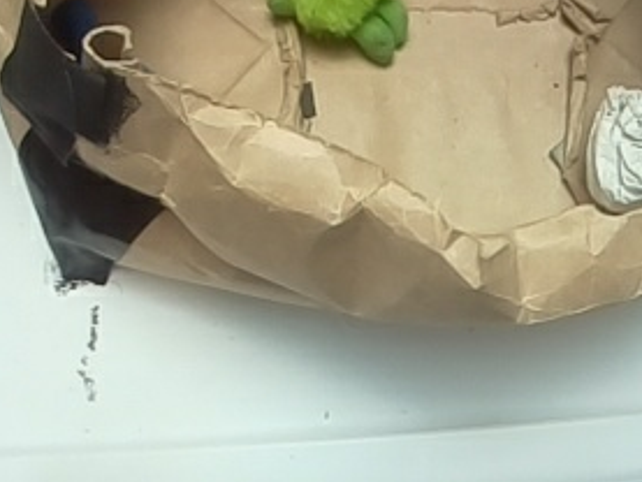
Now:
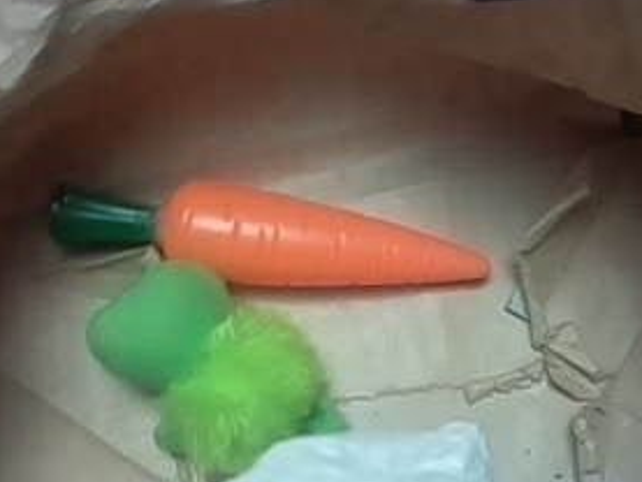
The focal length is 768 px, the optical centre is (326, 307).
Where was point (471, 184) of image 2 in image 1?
out of view
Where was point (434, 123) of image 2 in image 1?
out of view
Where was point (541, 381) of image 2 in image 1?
[555, 15]
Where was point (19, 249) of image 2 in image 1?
out of view
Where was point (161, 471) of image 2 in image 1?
[264, 35]
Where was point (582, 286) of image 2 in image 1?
out of view
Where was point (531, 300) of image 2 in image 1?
out of view
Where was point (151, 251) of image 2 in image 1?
out of view
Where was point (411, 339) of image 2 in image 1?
out of view
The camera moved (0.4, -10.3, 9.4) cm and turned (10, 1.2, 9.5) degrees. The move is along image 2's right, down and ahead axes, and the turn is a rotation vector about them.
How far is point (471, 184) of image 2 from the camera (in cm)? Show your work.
In image 1: out of view, so can't triangulate
Depth by eye ≈ 25.9 cm
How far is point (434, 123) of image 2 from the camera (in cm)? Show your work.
In image 1: out of view, so can't triangulate
Depth by eye ≈ 26.4 cm
